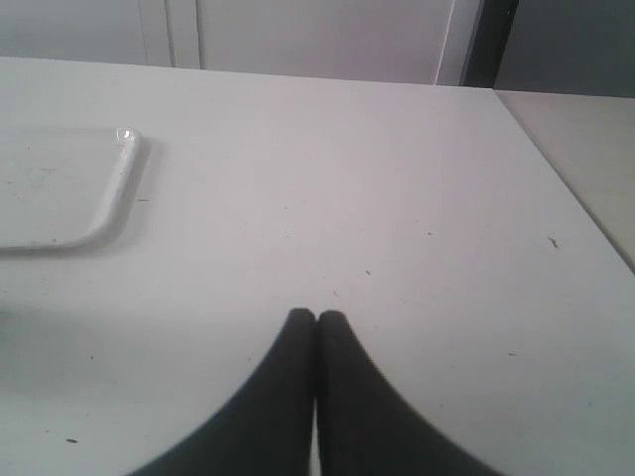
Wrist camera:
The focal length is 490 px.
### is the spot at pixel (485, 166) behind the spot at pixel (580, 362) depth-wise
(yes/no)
yes

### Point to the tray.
(114, 193)

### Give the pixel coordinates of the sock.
not in this picture

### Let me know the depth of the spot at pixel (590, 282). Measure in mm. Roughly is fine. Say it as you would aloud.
three hundred eighty-one millimetres

